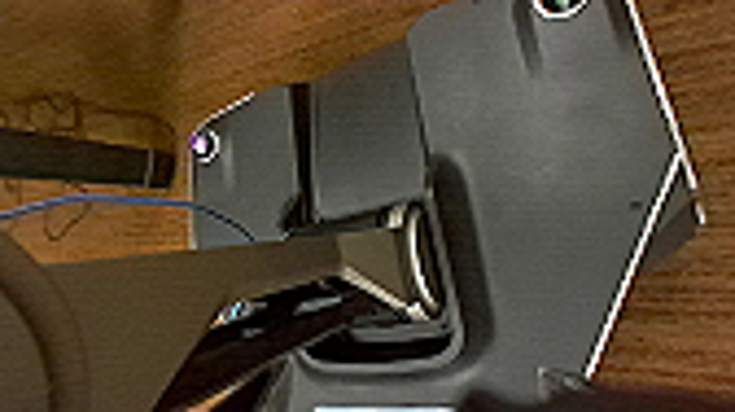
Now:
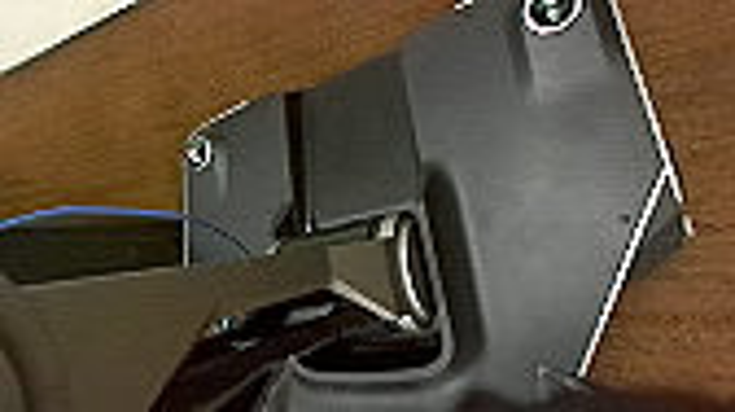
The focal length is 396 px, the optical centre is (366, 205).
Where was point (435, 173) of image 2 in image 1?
[443, 162]
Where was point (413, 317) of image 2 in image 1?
[422, 305]
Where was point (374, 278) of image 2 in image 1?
[382, 265]
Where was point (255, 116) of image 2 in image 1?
[261, 108]
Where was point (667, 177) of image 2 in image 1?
[680, 163]
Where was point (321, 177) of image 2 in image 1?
[328, 168]
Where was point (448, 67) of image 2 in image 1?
[456, 55]
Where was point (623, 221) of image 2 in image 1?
[636, 207]
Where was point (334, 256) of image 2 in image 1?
[343, 242]
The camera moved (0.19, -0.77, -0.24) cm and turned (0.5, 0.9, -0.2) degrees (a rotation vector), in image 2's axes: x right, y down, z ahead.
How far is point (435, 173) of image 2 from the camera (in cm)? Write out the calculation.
Same point in image 1: (443, 162)
Lens distortion: small
With the camera's turn undone = (443, 162) rotated by (-0.5, -0.9, 0.2) degrees = (437, 166)
Disparity in y = 166 − 173 = -7 px, too small to triangulate
Depth by eye ≈ 45.6 cm
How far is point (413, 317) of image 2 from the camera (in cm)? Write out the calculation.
Same point in image 1: (422, 305)
Lens distortion: small
With the camera's turn undone = (422, 305) rotated by (-0.5, -0.9, 0.2) degrees = (415, 309)
Disparity in y = 309 − 317 = -8 px, too small to triangulate
Depth by eye ≈ 38.7 cm
